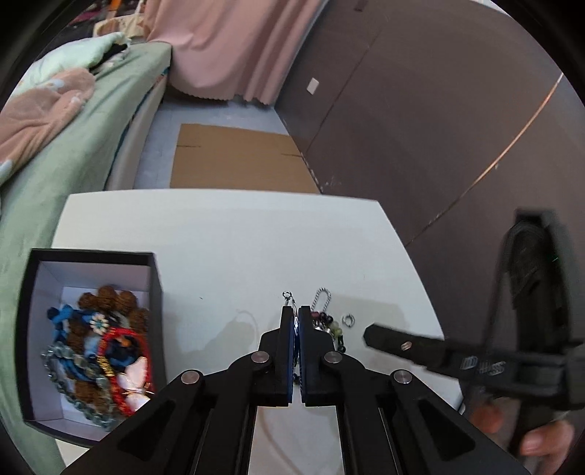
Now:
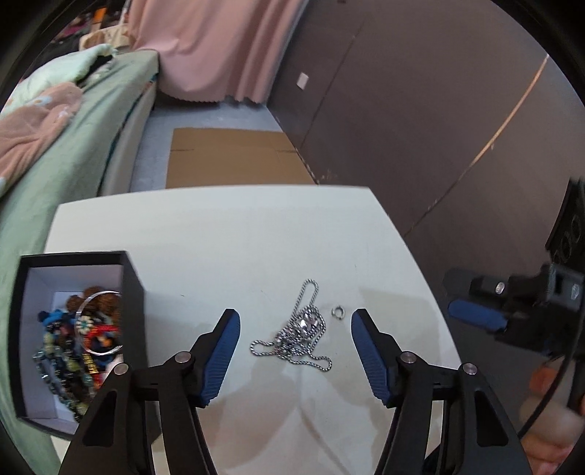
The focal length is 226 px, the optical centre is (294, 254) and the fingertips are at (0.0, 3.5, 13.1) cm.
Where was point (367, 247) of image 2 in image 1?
[375, 260]
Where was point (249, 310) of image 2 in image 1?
[264, 314]
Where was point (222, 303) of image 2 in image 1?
[235, 305]
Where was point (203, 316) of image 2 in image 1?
[219, 318]
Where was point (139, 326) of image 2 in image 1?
[158, 328]
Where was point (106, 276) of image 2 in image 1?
[123, 275]
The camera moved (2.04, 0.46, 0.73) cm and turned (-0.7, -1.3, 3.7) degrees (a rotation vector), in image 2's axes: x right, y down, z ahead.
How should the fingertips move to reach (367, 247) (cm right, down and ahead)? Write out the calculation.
Match in image 1: (375, 260)
Lens distortion: too large to triangulate
Depth ≈ 25.9 cm
Right of the camera ≈ 8.8 cm
Down from the camera ≈ -0.8 cm
Offset = (right, down, depth) - fingertips = (8.8, -0.8, 25.9) - (0.0, 3.5, 13.1) = (8.8, -4.3, 12.8) cm
Between the fingers? no
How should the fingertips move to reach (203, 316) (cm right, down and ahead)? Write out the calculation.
Match in image 1: (219, 318)
Lens distortion: too large to triangulate
Depth ≈ 16.0 cm
Right of the camera ≈ -7.0 cm
Down from the camera ≈ 4.8 cm
Offset = (right, down, depth) - fingertips = (-7.0, 4.8, 16.0) - (0.0, 3.5, 13.1) = (-7.0, 1.3, 2.9) cm
Between the fingers? no
